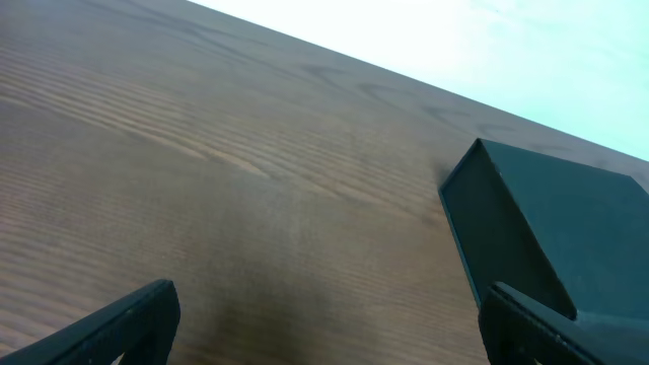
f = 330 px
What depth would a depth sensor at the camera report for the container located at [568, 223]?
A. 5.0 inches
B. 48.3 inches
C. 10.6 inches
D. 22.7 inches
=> C.
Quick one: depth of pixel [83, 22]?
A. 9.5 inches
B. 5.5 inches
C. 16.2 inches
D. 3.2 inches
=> C.
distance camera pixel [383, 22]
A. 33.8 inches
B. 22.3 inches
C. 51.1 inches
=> B.
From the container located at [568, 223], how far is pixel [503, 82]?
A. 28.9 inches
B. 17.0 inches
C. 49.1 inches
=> B.
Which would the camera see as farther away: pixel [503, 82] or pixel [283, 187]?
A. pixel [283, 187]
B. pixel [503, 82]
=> B.
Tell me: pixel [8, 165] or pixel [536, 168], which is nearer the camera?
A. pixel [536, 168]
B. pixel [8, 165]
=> B.
